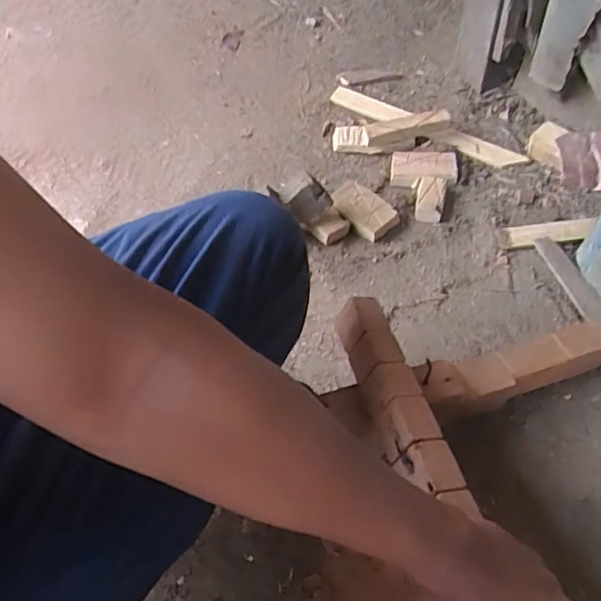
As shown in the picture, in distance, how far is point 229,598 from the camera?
0.505 m

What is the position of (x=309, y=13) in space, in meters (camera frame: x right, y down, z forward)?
(0.018, -0.564, 1.114)

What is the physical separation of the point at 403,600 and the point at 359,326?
0.240 meters

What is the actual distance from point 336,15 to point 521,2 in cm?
40.6

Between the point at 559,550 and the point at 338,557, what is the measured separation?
204mm

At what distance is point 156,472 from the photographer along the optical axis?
237mm

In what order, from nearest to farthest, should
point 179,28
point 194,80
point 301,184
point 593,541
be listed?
point 593,541 < point 301,184 < point 194,80 < point 179,28

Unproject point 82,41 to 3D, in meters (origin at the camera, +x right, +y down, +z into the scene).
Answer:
(-0.445, -0.530, 1.159)

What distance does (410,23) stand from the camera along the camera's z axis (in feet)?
3.424

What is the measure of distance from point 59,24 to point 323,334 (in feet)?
3.119

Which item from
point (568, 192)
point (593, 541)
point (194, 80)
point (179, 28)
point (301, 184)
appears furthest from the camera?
point (179, 28)

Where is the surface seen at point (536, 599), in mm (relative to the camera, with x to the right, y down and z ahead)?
(141, 179, 339)

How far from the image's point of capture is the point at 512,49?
2.762 feet

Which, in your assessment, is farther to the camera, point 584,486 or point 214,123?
point 214,123

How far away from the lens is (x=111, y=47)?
113.5 centimetres

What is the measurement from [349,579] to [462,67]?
78.3cm

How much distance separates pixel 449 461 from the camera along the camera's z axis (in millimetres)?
424

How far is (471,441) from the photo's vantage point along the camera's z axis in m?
0.582

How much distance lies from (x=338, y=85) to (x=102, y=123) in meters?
0.397

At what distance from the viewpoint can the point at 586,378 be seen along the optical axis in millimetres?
615

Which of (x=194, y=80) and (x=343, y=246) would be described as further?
(x=194, y=80)

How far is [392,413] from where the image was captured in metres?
0.446

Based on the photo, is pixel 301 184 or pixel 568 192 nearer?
pixel 301 184
